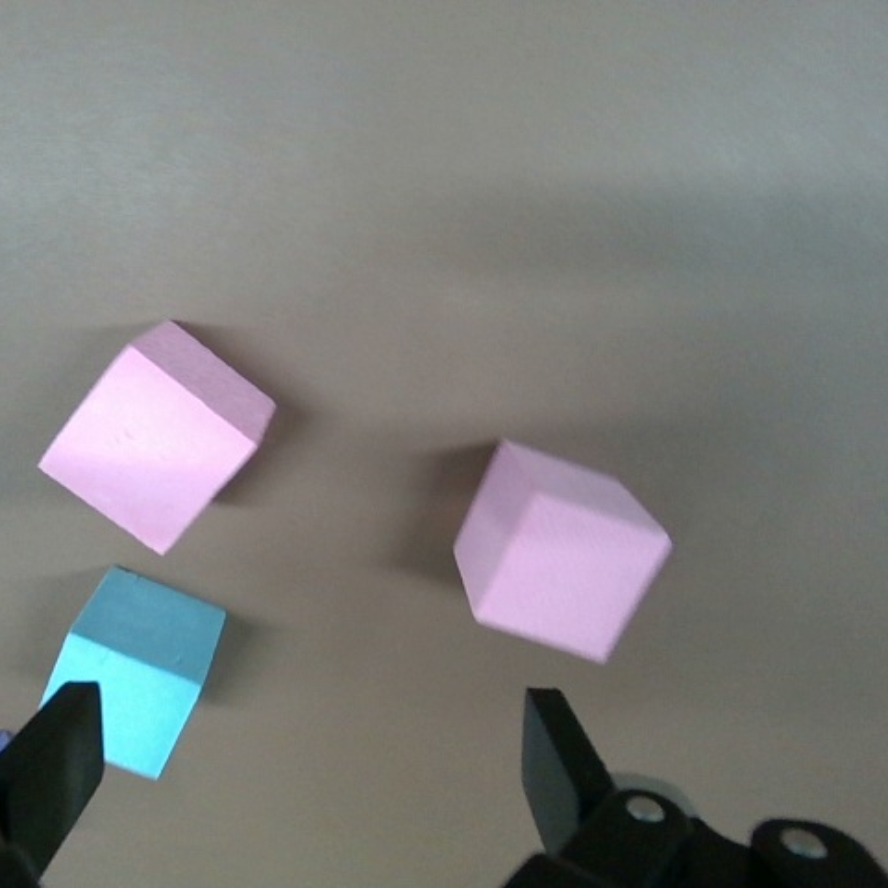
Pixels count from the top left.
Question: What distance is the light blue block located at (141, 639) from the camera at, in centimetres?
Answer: 32.2 cm

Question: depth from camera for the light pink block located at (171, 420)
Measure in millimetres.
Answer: 274 mm

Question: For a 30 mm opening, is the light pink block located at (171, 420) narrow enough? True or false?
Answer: false

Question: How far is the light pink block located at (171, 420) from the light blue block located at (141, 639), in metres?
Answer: 0.111 m

